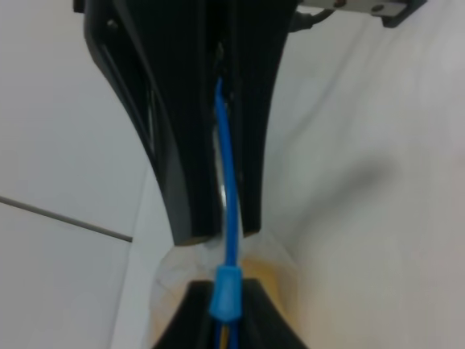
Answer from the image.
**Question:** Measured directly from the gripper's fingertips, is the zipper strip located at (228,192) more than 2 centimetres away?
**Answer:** yes

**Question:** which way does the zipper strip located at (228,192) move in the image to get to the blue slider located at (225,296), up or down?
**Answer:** down

